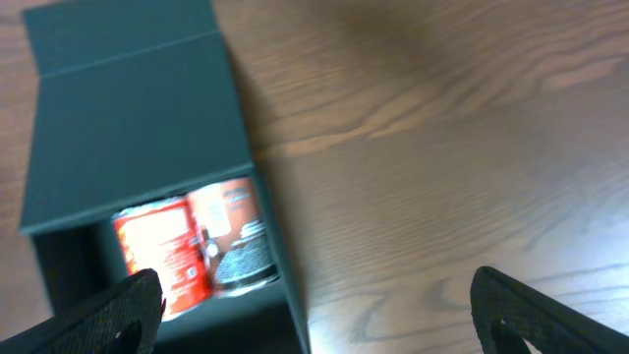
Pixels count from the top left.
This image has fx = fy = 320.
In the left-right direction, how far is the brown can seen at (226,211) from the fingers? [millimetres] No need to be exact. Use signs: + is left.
+77

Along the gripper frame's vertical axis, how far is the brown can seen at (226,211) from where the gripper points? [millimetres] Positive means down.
+76

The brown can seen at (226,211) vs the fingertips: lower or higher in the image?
Higher

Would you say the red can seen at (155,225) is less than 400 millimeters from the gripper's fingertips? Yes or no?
Yes

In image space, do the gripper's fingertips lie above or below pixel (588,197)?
Below

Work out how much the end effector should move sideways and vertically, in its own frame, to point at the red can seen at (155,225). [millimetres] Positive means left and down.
+139, +86

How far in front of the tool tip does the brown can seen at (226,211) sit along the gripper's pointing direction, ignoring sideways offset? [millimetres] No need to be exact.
173

